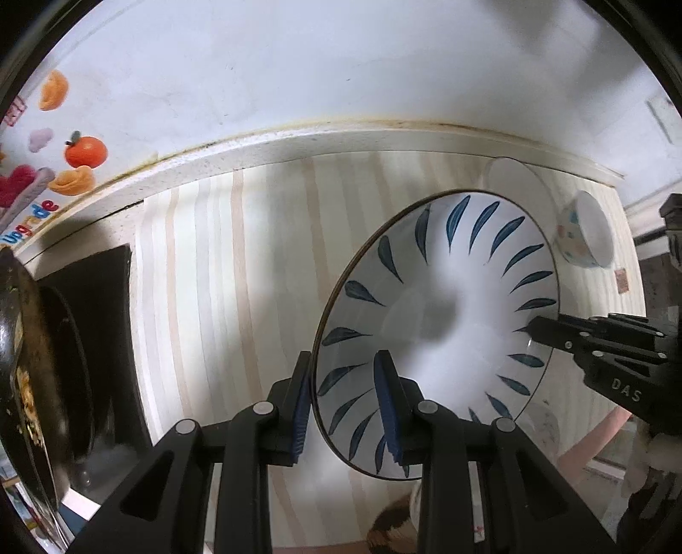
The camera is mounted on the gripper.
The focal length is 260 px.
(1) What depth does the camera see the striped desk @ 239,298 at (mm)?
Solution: 258
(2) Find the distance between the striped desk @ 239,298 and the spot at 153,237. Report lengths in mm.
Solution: 149
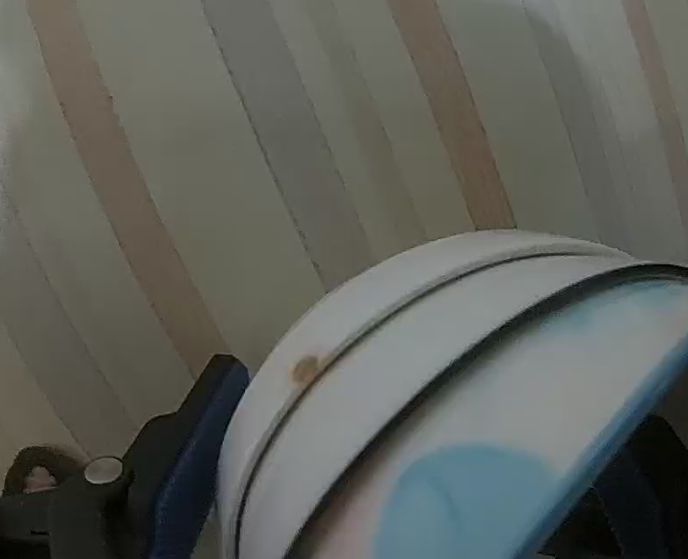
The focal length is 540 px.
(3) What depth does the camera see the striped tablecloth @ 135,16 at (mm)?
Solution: 110
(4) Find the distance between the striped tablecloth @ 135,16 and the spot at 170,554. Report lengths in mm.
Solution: 113
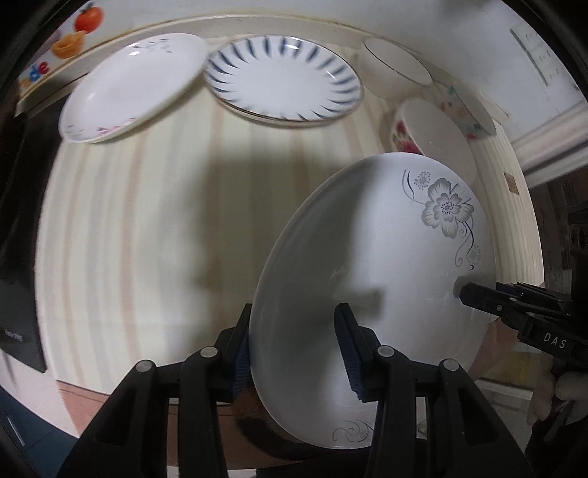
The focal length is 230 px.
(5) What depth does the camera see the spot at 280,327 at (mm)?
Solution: 103
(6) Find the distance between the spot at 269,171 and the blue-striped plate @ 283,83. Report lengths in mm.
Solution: 119
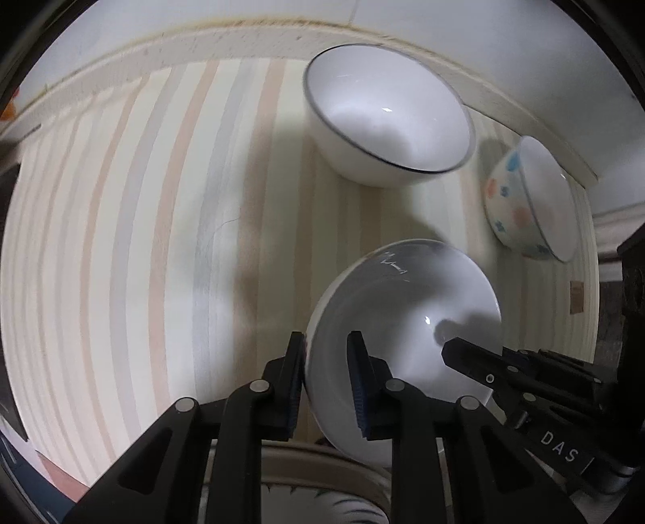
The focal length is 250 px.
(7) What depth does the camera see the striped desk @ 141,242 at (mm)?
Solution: 149
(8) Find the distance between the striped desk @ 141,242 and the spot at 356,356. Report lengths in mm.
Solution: 171
